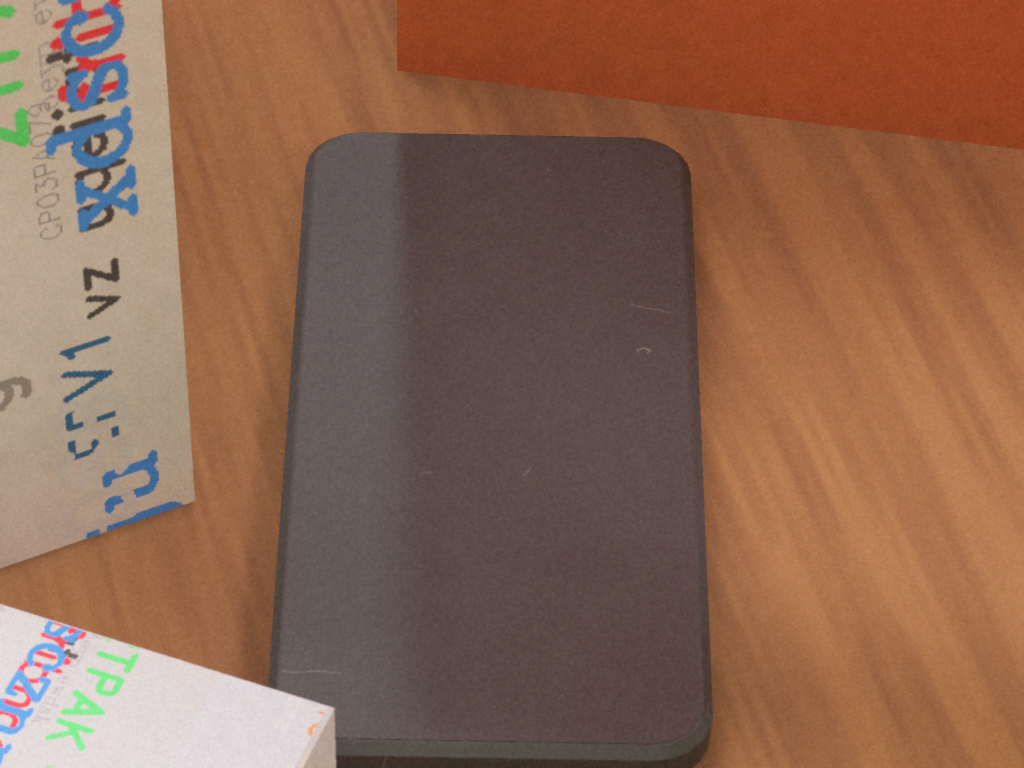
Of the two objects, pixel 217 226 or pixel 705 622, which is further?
pixel 217 226

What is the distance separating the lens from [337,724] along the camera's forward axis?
54.8cm

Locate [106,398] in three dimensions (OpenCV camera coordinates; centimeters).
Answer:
(-6.4, 0.2, 56.3)

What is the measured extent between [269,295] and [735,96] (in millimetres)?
98

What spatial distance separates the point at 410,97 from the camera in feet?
2.176

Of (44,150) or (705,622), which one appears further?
(705,622)

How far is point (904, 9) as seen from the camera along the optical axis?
63.8 cm

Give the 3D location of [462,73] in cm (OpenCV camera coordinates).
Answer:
(-0.9, -5.8, 66.6)

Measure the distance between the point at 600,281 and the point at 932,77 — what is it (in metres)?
0.078

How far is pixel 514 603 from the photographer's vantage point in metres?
0.565

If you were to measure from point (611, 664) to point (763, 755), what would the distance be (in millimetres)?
28

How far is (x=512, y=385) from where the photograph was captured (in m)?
0.599

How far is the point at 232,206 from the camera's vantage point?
641mm

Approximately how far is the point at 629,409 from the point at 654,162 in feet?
0.204

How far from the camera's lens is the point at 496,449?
1.932 feet

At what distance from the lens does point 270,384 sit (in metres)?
0.610

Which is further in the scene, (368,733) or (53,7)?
(368,733)

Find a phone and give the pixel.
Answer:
[496,455]
